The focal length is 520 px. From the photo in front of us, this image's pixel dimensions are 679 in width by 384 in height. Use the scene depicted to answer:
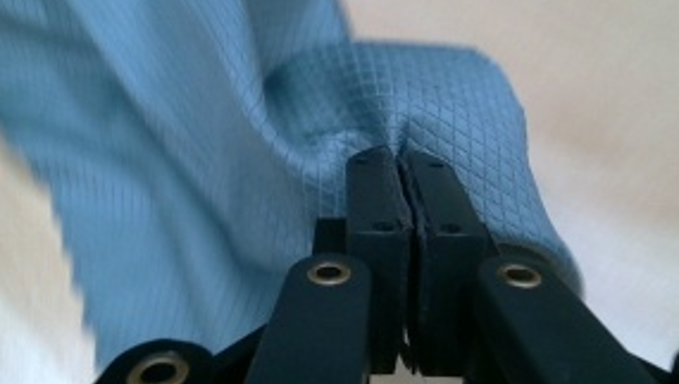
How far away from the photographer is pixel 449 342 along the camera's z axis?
8.1cm

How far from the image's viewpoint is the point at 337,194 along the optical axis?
0.106m

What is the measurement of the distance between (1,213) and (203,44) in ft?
0.316

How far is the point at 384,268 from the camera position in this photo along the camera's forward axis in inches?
3.14

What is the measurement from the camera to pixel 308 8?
146mm

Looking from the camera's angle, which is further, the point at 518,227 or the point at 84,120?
the point at 84,120

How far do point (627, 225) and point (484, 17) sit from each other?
9.8 centimetres

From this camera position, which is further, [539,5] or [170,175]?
[539,5]

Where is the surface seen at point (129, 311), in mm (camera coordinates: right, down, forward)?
(-60, 34, 149)

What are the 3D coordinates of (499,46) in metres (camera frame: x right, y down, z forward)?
(0.063, -0.057, 0.200)

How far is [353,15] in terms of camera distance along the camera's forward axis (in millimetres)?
209

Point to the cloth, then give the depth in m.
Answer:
[208, 106], 0.135 m

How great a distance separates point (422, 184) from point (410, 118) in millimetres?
25

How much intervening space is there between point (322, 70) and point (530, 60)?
106 millimetres

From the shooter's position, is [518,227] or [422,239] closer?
[422,239]

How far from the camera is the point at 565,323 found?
2.45 inches

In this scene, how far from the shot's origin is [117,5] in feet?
0.508

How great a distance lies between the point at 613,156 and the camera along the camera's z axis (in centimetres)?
17.6
